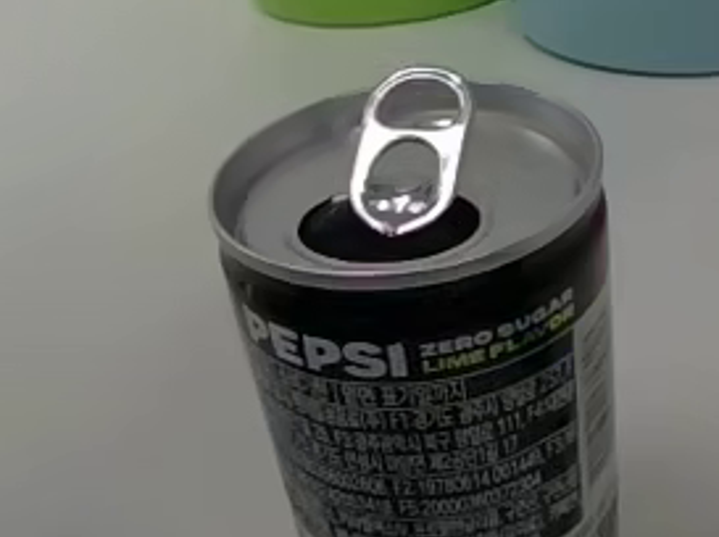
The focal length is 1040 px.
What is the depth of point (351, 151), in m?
0.146
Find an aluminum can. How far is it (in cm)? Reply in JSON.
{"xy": [420, 409], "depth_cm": 12.7}
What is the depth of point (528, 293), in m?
0.124
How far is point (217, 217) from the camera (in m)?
0.133
